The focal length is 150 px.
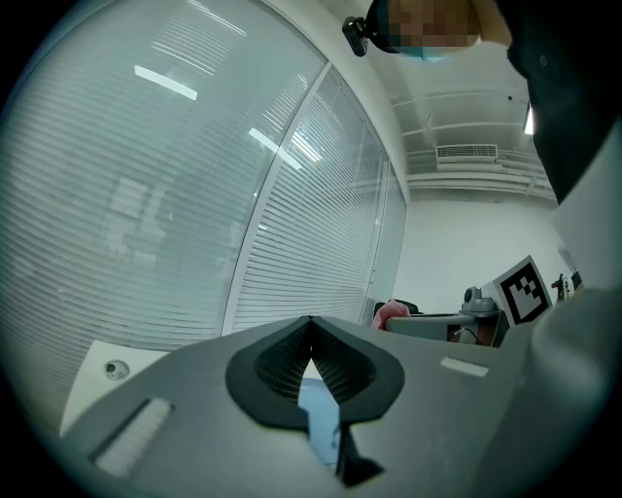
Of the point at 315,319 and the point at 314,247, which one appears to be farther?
the point at 314,247

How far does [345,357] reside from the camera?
0.064 m

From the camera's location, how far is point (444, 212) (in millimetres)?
1797

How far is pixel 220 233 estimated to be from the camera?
1.248 feet

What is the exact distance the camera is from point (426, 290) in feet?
5.659

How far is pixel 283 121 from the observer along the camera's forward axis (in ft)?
1.499

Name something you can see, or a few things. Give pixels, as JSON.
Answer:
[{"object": "blue plate", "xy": [318, 413]}]

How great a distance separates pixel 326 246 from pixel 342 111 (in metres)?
0.872

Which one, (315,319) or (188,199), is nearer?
(315,319)

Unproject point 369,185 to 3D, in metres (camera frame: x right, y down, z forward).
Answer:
(0.459, -0.475, 1.041)

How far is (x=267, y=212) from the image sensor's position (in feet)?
1.578

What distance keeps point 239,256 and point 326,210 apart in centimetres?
45.9

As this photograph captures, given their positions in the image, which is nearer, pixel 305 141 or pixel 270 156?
pixel 270 156

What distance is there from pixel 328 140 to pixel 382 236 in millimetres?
1002

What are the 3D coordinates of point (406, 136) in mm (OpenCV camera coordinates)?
(1587, -1817, 1821)

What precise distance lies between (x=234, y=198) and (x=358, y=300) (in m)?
1.086

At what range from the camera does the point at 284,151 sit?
0.476m

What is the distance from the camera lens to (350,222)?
2.871ft
